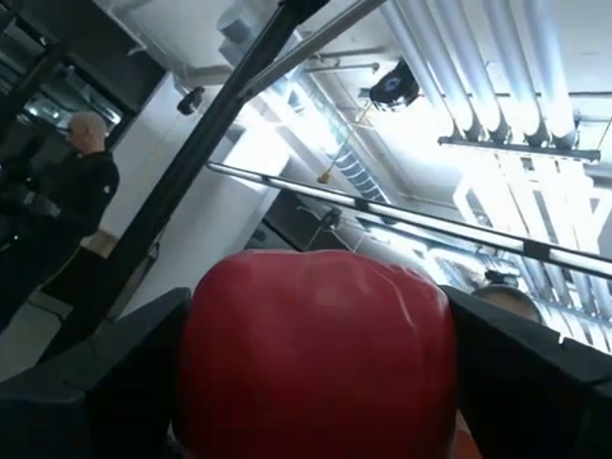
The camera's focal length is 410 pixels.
Which is farther away in this picture, the apple at 315,351 or pixel 143,79? Answer in a sentence.
Answer: Between the apple at 315,351 and pixel 143,79, the one lying at greater depth is pixel 143,79.
Of the two, pixel 594,28 and pixel 539,211, which is closest to the camera? Answer in a sentence.
Answer: The nearer to the camera, of pixel 594,28 and pixel 539,211, is pixel 594,28.
Quick one: how much further out is pixel 66,31 than pixel 469,133? Answer in a sentence.
Answer: Pixel 66,31 is more remote from the camera than pixel 469,133 by 215 cm.
what is distance of pixel 255,440 to the camera
Answer in a sentence.
Answer: Pixel 255,440 sits 8 cm from the camera.
How far away from the viewer does pixel 195,134 sit? Answer in a sentence.
Answer: In camera coordinates, pixel 195,134 has a depth of 64 cm.
Please estimate how far pixel 255,440 lies from pixel 594,28. Answer in a sentence.
Answer: The distance separating pixel 255,440 and pixel 594,28 is roughly 225 cm.
Tell me the distance between pixel 195,134 and the apple at 315,351. Answer in a sentence.
Answer: A straight line from pixel 195,134 to the apple at 315,351 would be 61 cm long.
How much is the distance from pixel 143,79 to pixel 539,211? Answer in a sentence.
Answer: The Euclidean distance from pixel 143,79 to pixel 539,211 measures 439 cm.
